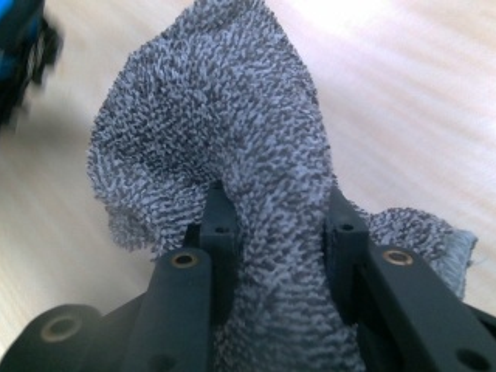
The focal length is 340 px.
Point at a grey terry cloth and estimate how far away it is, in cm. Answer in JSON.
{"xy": [210, 117], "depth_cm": 9.2}
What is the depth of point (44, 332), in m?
0.05
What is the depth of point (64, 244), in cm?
14.2
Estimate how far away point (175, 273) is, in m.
0.07
